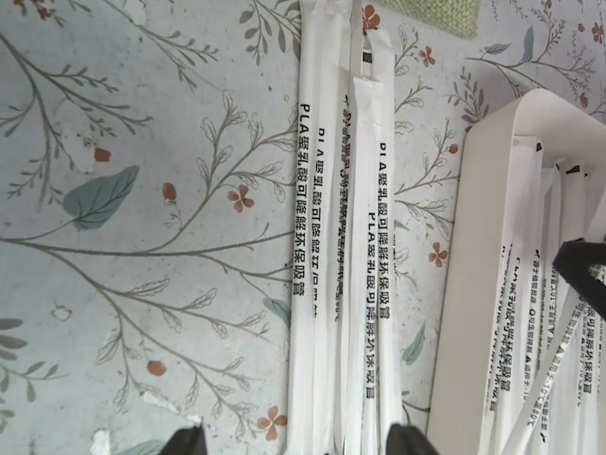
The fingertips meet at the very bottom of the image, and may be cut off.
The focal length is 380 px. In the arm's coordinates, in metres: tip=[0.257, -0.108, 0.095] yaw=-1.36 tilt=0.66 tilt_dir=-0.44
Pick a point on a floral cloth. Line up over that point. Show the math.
Floral cloth: at (29, 293)
Where the gripper would land: (223, 356)
Offset right in the picture ≈ -0.073 m
Offset up in the picture ≈ 0.030 m
Picture right, in the arm's axes = (cos(yaw), sin(yaw)) = (cos(-1.36), sin(-1.36)) = (0.209, -0.978)
Picture up, in the arm's axes = (-sin(yaw), cos(yaw)) = (0.978, 0.209)
Move = offset right × picture right + offset up × picture up = -0.073 × (0.209, -0.978) + 0.030 × (0.978, 0.209) = (0.014, 0.078) m
Goal = tip + move = (0.257, -0.108) + (0.014, 0.078) = (0.271, -0.030) m
Distance to move = √(0.014² + 0.078²) = 0.079 m
Lined up before moving (within 0.02 m)? 0.079 ≥ 0.02, so no
